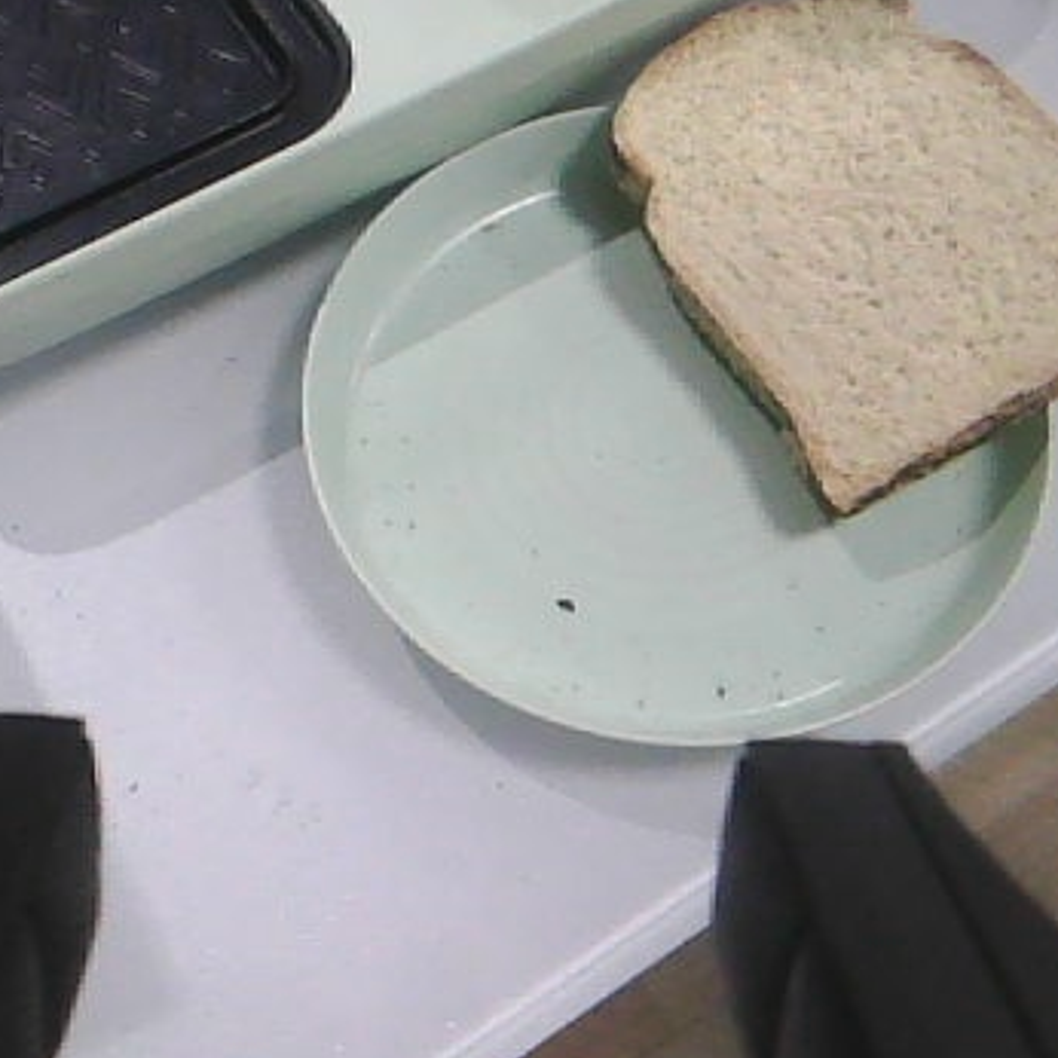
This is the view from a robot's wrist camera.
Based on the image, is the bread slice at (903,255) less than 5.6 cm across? No
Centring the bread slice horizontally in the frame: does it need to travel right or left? Left
